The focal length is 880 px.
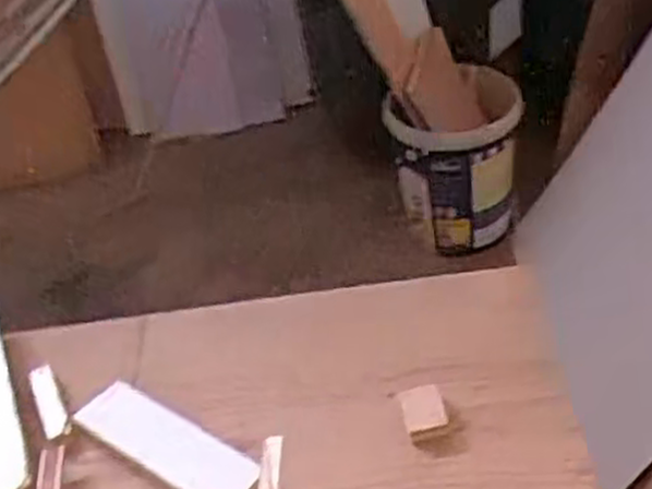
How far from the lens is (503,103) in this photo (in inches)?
76.19

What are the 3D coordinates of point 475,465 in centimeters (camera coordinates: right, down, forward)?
(13.3, 19.8, 76.0)

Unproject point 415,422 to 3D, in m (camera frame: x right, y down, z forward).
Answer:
(0.083, 0.166, 0.797)

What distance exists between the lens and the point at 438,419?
79.5 cm

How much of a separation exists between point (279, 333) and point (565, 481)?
33.8 centimetres

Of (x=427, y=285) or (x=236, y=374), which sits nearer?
(x=236, y=374)

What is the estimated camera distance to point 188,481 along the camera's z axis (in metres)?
0.789

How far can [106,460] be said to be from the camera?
827 millimetres

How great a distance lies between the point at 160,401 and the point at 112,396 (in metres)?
0.048

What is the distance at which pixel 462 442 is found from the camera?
77.7cm

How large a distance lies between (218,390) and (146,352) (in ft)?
0.296

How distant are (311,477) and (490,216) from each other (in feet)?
4.679

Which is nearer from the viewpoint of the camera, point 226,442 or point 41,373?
point 226,442

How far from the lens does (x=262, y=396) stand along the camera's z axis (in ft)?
2.808

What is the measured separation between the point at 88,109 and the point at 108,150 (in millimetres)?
128

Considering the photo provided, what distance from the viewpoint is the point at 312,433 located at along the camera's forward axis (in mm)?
808

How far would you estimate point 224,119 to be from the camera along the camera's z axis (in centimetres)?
231.1

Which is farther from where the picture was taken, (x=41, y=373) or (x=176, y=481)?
(x=41, y=373)

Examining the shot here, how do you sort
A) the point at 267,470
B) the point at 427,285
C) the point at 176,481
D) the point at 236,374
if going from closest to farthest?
the point at 267,470
the point at 176,481
the point at 236,374
the point at 427,285

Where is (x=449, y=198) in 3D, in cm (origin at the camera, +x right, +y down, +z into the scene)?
(29.3, -10.8, 206.7)

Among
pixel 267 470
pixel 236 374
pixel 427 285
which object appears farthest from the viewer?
pixel 427 285

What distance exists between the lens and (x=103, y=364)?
89.9 centimetres

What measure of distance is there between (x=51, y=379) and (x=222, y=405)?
0.580ft
